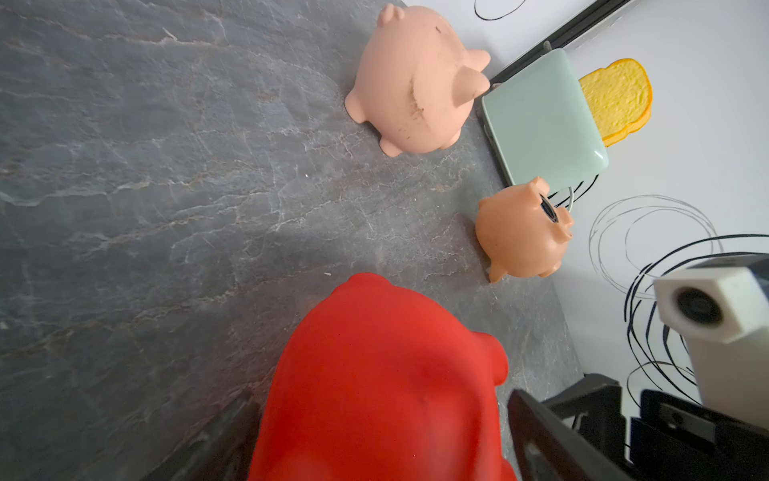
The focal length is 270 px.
1. The pale pink piggy bank @ (x=420, y=81) sits on which side of the fingers, left or right?
right
2. What's the camera depth reading for the pale pink piggy bank @ (x=420, y=81)? Report lengths in mm. A rough figure will do.
218
3. Gripper-frame vertical error to the pale pink piggy bank @ (x=420, y=81)? Report lengths in mm. A rough figure will do. Count up as positive.
99
